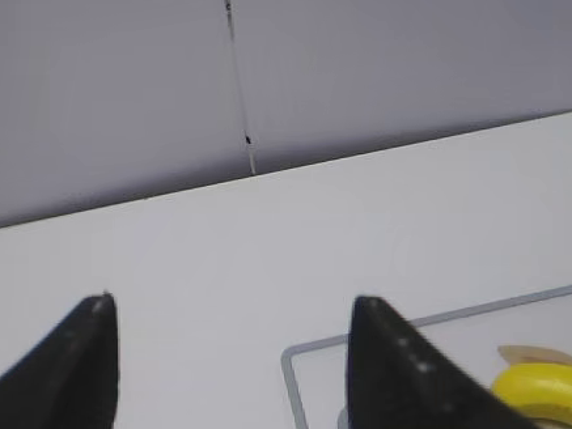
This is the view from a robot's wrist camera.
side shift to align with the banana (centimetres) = right 22.0
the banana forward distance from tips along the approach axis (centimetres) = 23.7
